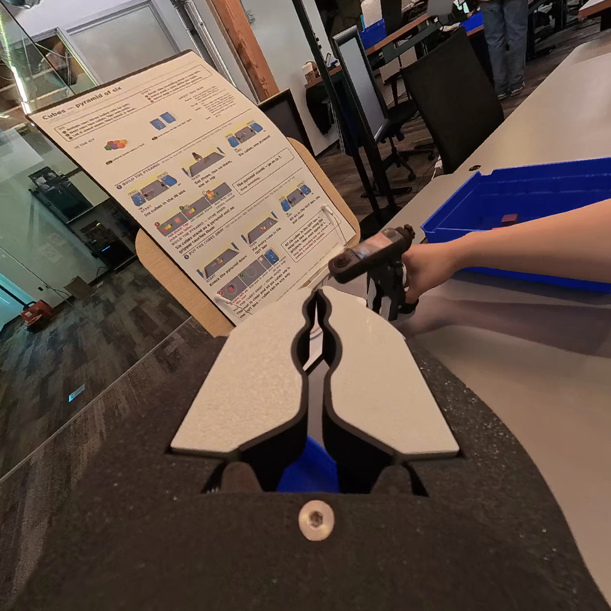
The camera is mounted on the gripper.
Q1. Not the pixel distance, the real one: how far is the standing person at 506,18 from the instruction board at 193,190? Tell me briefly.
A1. Around 4.023 m.

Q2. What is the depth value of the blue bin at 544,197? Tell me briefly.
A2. Roughly 0.551 m from the viewpoint.

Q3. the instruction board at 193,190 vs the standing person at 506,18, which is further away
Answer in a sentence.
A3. The standing person is further.

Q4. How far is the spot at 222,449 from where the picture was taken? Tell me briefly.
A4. About 0.064 m from the camera.

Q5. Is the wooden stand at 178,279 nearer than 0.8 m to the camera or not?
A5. yes

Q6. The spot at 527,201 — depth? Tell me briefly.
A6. Close to 0.575 m.

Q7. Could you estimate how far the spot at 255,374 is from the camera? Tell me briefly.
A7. Close to 0.083 m.

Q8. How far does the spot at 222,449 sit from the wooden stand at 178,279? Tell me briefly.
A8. Close to 0.420 m.

